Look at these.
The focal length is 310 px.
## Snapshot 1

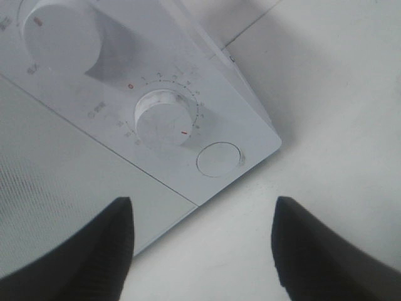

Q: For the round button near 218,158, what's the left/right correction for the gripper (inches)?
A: right by 0.6 inches
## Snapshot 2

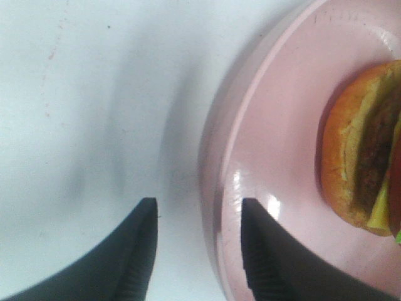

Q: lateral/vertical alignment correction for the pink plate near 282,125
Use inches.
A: right by 1.9 inches / up by 0.6 inches
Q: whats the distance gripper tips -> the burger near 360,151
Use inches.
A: approx. 3.9 inches
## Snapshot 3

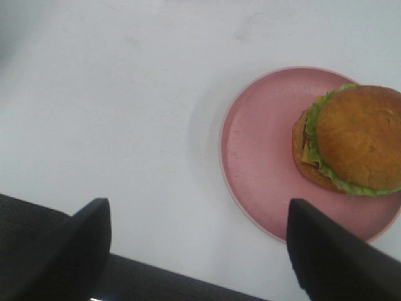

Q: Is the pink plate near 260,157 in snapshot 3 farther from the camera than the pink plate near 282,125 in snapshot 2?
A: yes
